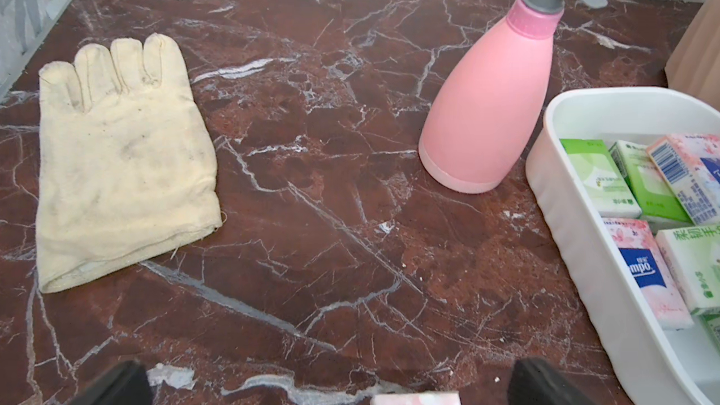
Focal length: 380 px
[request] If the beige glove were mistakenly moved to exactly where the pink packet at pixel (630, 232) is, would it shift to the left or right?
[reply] Right.
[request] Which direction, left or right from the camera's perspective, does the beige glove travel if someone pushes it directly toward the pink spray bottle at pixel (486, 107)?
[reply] Right.
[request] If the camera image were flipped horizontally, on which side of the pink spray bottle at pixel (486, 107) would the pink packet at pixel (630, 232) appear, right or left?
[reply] Left.
